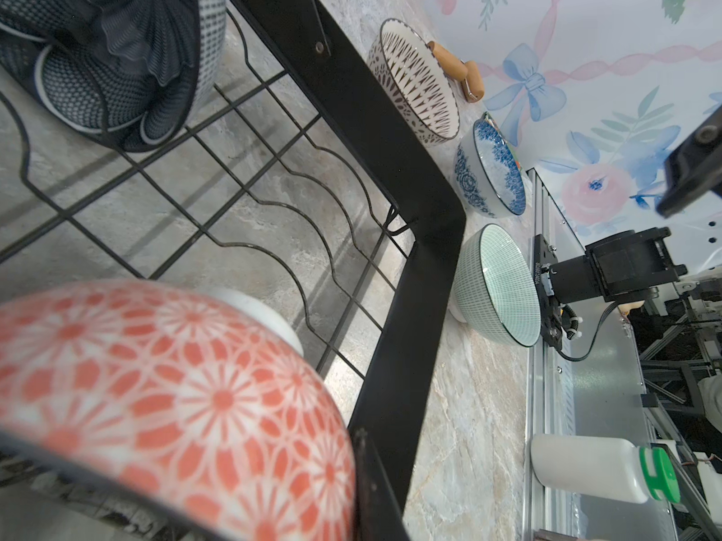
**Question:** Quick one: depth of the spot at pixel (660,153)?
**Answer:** Looks like 616 mm.

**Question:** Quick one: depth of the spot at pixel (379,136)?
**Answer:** Looks like 234 mm.

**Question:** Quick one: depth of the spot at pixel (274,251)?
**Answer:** Looks like 188 mm.

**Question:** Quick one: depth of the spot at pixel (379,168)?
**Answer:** Looks like 250 mm.

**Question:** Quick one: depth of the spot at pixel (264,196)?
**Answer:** Looks like 193 mm.

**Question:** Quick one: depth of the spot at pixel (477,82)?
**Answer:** Looks like 518 mm.

